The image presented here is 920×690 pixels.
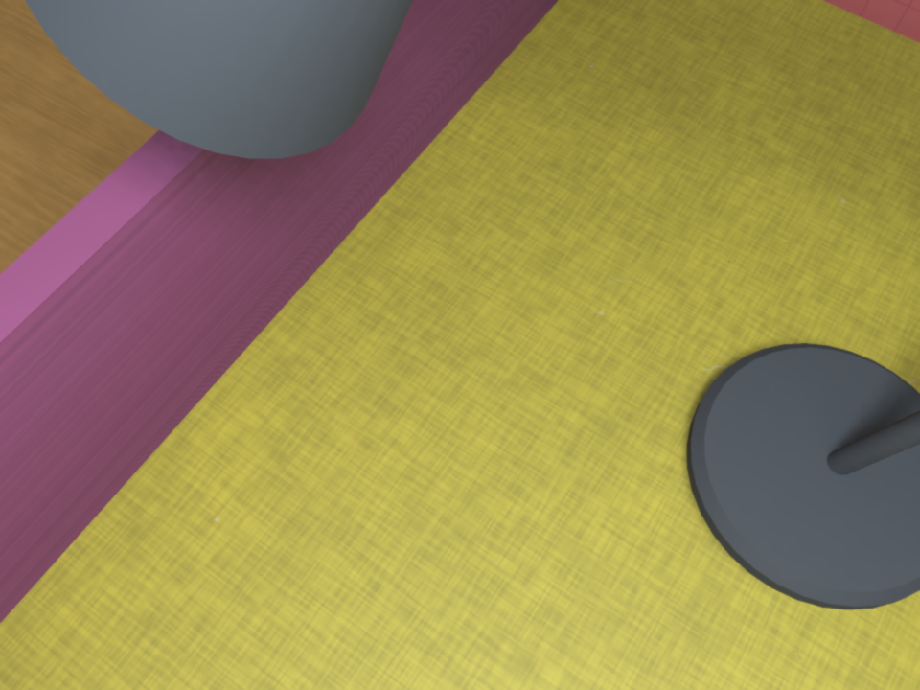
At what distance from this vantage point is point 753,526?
15.01 inches

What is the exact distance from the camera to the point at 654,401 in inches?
16.86

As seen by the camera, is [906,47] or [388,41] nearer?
[388,41]

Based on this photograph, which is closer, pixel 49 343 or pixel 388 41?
pixel 388 41

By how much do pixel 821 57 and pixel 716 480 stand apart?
12.00 inches

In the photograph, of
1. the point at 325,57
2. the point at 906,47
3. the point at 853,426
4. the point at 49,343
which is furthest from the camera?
the point at 906,47

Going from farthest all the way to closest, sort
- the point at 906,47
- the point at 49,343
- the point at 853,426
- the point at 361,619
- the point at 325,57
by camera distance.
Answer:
the point at 906,47 > the point at 853,426 > the point at 361,619 > the point at 49,343 > the point at 325,57

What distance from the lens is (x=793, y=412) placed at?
1.336 feet

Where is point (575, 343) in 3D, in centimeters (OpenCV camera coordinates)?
(5.9, -0.1, 44.2)

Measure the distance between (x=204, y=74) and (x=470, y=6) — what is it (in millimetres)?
298

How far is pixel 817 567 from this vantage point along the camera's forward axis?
14.71 inches

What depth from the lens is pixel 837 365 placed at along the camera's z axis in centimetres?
41.9

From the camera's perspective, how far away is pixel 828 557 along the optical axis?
1.233 feet

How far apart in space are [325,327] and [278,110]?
0.821 ft

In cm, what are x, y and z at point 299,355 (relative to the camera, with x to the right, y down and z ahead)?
(-8.1, 0.5, 43.5)

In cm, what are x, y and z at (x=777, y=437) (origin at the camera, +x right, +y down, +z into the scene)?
(14.8, 4.3, 40.1)

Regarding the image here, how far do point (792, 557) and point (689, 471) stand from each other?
57mm

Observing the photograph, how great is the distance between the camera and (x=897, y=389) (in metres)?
0.414

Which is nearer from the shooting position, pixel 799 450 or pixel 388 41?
pixel 388 41

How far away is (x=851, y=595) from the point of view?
0.370 m

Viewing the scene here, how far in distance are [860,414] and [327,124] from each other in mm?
307

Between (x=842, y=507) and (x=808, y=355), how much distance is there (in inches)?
3.01

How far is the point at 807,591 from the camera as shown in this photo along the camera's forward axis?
372mm
